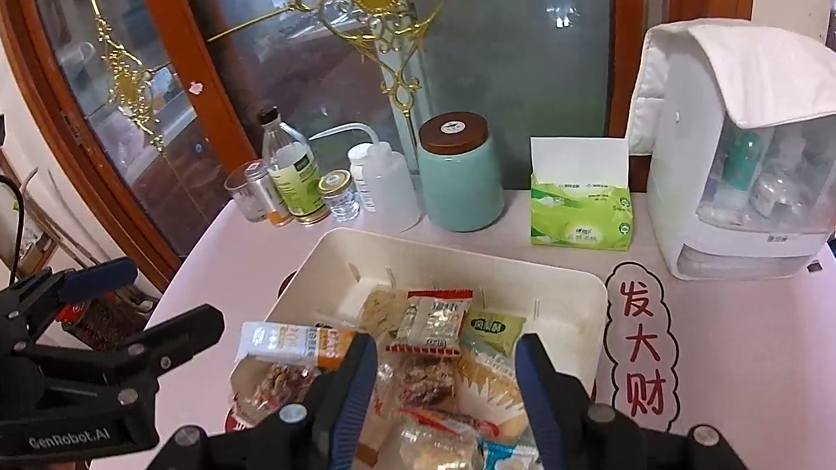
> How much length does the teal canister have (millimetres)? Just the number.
157
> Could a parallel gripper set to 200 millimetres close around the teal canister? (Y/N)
Y
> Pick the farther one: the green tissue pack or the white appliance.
green tissue pack
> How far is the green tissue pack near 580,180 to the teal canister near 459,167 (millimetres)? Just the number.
149
